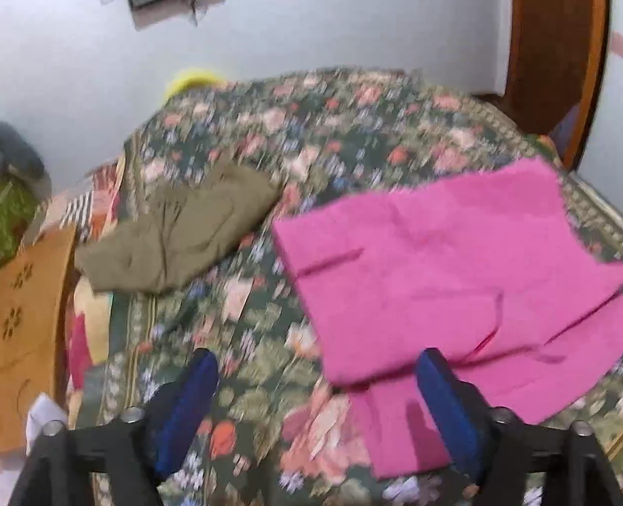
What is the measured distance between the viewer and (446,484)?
0.111 m

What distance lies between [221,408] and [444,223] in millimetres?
252

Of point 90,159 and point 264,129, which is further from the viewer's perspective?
point 90,159

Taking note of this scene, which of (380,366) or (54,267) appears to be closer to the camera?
(380,366)

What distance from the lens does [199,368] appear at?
0.098 meters

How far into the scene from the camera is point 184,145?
0.567 meters

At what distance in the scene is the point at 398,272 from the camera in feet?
0.658

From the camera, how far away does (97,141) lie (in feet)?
3.794

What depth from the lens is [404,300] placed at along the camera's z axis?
18.0cm

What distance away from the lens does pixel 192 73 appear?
1175 mm

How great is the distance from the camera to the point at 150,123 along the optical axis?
61.0cm

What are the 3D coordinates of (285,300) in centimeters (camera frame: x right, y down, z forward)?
(-2.1, 3.8, 24.5)

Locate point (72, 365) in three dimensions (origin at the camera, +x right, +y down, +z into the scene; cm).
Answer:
(-28.7, 12.8, 26.7)

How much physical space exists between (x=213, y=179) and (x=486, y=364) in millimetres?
458

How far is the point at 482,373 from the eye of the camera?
0.507 ft

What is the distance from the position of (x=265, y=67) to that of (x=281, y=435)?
1548 millimetres

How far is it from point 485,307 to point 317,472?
0.476 ft

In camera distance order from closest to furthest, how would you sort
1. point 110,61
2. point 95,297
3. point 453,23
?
point 95,297 < point 110,61 < point 453,23

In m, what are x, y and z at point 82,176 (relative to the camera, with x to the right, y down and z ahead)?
(-1.167, -0.410, 1.215)

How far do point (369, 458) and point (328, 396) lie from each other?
47 mm

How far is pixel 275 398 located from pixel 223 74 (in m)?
1.477

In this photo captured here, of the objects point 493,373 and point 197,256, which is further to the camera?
point 197,256

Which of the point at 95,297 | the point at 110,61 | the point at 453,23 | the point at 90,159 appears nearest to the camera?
the point at 95,297
